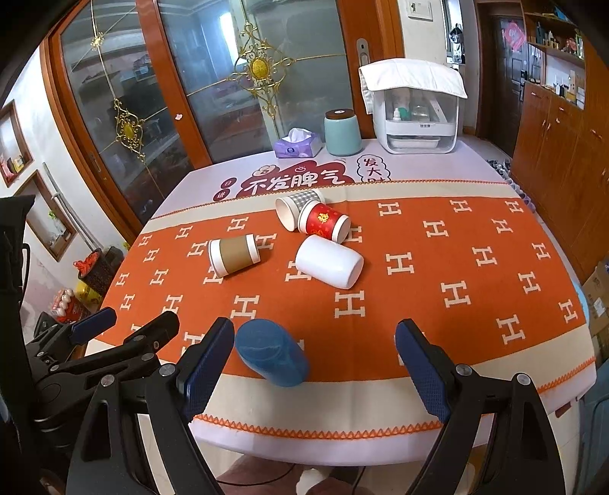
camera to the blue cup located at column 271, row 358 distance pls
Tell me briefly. Maybe 8.7 inches.
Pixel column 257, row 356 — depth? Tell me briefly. Maybe 8.8 inches.
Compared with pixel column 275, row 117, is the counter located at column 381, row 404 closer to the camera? yes
